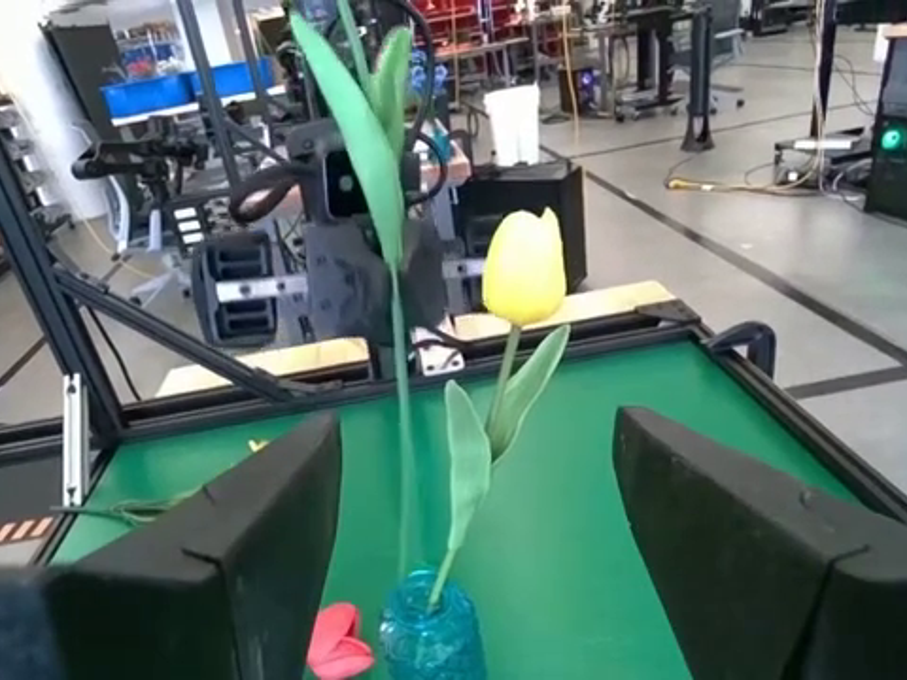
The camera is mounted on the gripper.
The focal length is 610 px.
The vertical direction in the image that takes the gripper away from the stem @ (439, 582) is up.
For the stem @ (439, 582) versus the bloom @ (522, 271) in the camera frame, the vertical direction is down.
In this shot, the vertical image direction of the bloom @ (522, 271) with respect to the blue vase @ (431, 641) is up.
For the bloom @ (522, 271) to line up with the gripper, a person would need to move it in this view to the left.
